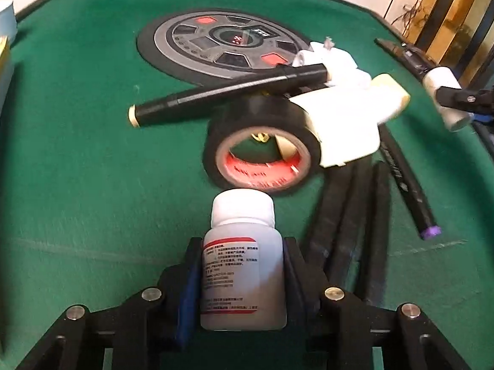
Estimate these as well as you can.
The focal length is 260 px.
Planning a pinch grasp on the small white bottle: how wide is it?
=> 1.3in
Find the real distance, not the image one, between the green table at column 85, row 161 and the black tape roll at column 263, row 153.
=> 4.6in
